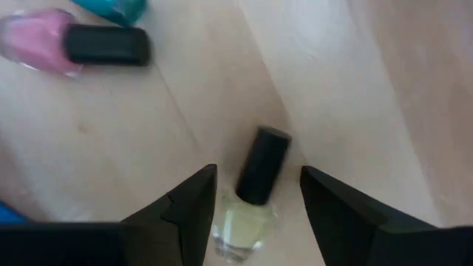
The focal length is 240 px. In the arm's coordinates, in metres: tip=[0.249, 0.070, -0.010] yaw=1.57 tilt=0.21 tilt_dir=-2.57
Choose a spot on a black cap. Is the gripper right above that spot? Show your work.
Black cap: at (251, 196)
Where the gripper would land: (259, 174)
Error right in the image ≈ -0.002 m
Error up in the image ≈ -0.007 m
Image right, in the arm's axes = (cos(yaw), sin(yaw)) = (cos(1.57), sin(1.57)) = (0.001, 1.000)
Image up, in the arm's axes = (-sin(yaw), cos(yaw)) = (-1.000, 0.001)
Move = error right × image right + error up × image up = -0.002 × (0.001, 1.000) + (-0.007) × (-1.000, 0.001) = (0.007, -0.002) m
Goal = tip + move = (0.249, 0.070) + (0.007, -0.002) = (0.256, 0.068) m
Length of the move = √(0.007² + (-0.002)²) = 0.007 m
Lined up (within 0.02 m)? 0.007 < 0.02, so yes
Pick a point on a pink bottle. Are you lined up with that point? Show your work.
Pink bottle: at (37, 41)
Where the gripper would land: (259, 174)
Error right in the image ≈ -0.090 m
Error up in the image ≈ 0.057 m
Image right, in the arm's axes = (cos(yaw), sin(yaw)) = (cos(1.57), sin(1.57)) = (0.001, 1.000)
Image up, in the arm's axes = (-sin(yaw), cos(yaw)) = (-1.000, 0.001)
Move = error right × image right + error up × image up = -0.090 × (0.001, 1.000) + 0.057 × (-1.000, 0.001) = (-0.057, -0.090) m
Goal = tip + move = (0.249, 0.070) + (-0.057, -0.090) = (0.192, -0.020) m
Length of the move = √((-0.057)² + (-0.090)²) = 0.107 m
Lined up (within 0.02 m)? 0.107 ≥ 0.02, so no
